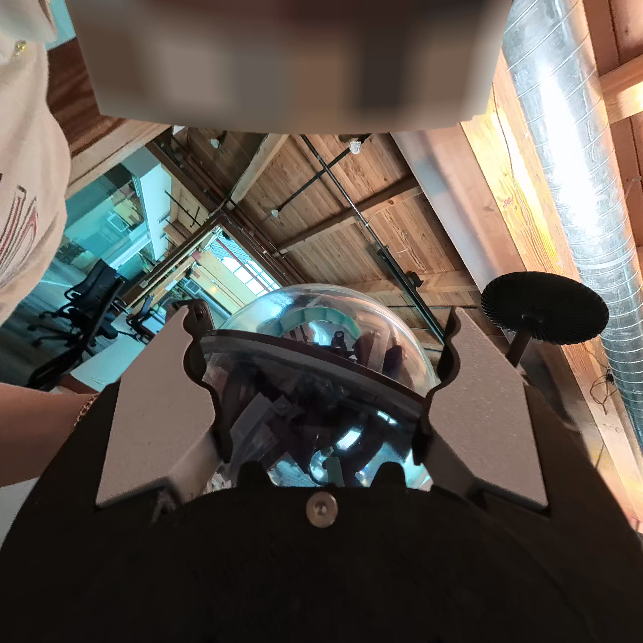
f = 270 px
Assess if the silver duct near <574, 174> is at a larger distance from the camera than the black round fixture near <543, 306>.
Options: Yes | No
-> Yes
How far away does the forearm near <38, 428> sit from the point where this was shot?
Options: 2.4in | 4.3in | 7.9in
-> 7.9in
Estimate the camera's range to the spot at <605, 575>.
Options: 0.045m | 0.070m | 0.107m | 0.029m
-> 0.045m
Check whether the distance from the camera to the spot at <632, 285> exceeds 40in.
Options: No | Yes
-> Yes
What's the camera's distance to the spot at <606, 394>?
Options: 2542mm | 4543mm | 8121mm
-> 2542mm
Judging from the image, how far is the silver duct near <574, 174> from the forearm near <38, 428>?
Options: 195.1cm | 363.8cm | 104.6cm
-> 195.1cm
